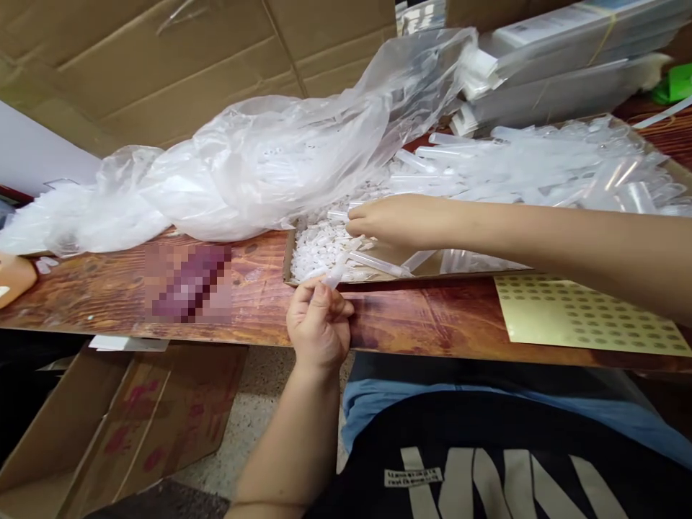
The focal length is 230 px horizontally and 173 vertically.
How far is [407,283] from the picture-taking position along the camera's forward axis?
29.2cm

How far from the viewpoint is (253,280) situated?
354 mm

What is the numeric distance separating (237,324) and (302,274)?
0.134m

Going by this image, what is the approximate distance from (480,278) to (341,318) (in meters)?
0.174

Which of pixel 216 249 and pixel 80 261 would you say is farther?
pixel 80 261

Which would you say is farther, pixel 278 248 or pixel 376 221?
pixel 278 248

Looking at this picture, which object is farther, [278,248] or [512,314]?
[278,248]

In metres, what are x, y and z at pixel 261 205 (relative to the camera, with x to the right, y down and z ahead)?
(-0.118, -0.099, 0.313)

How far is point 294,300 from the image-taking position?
24.6cm

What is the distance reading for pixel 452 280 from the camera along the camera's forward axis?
0.289m

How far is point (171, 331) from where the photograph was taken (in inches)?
13.20

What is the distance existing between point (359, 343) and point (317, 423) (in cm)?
11.1

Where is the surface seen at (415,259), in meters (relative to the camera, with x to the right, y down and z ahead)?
(0.087, 0.000, 0.300)

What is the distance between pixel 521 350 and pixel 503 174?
0.263 meters

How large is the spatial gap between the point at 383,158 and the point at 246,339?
1.318ft

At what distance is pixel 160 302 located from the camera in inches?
15.42

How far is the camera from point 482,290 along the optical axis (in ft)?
0.913

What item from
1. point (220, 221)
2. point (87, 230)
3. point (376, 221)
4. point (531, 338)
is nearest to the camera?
point (376, 221)

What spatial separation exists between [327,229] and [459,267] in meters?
0.193

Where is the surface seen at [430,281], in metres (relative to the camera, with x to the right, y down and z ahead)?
(0.102, 0.036, 0.291)

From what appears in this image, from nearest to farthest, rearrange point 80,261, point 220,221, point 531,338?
point 531,338, point 220,221, point 80,261

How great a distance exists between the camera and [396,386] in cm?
35.7

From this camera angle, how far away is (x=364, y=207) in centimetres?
23.7
